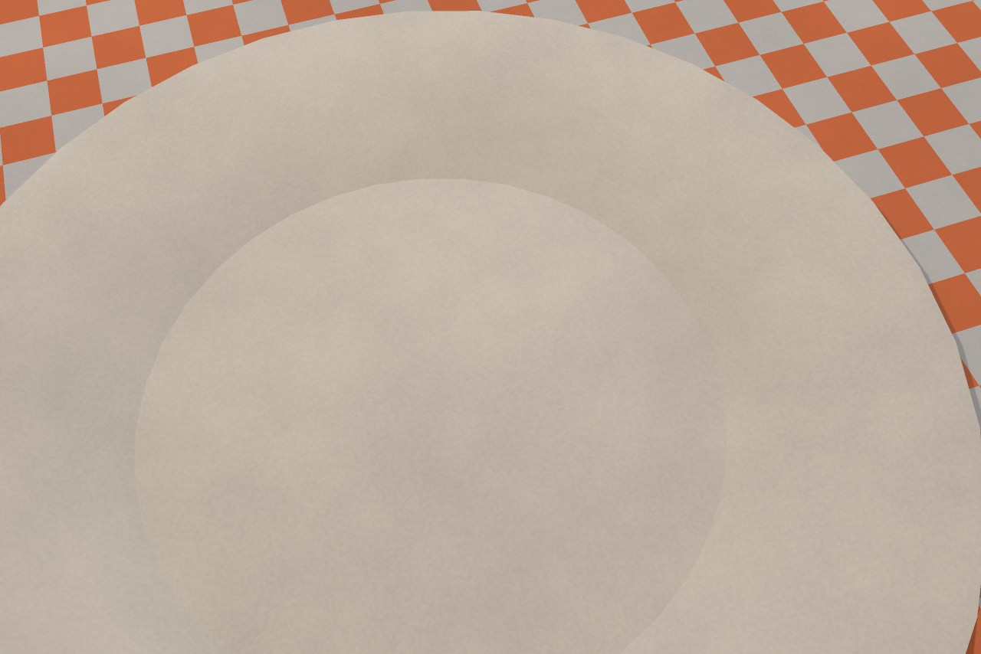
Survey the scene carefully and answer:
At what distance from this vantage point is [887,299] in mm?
196

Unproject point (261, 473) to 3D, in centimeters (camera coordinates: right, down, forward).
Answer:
(-4.6, 2.9, 18.8)

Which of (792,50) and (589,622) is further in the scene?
(792,50)

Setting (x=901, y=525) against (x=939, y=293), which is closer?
(x=901, y=525)

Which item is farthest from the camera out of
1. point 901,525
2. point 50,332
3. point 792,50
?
point 792,50

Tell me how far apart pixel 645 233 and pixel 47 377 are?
0.132 meters

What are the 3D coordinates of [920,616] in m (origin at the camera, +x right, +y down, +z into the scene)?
(0.075, 0.050, 0.163)

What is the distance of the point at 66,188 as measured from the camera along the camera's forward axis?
0.213 metres

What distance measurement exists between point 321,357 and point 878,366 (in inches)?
4.53

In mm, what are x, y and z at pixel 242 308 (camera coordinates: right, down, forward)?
(-55, -4, 208)

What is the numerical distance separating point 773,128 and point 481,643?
133mm

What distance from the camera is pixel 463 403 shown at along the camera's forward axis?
0.195 meters

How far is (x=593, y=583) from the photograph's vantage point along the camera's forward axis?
176 millimetres

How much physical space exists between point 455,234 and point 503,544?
0.074 meters

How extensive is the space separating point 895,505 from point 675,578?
0.141 ft

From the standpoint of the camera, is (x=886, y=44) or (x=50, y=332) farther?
(x=886, y=44)

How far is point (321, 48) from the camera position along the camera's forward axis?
234 mm

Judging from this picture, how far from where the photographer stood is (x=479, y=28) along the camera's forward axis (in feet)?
0.775

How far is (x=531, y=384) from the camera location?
7.78 inches

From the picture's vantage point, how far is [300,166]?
0.733ft

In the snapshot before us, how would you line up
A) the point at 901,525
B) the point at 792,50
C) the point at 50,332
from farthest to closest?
the point at 792,50, the point at 50,332, the point at 901,525

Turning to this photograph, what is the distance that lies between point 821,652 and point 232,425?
0.394 ft

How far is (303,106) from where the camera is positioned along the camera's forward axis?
0.228 meters
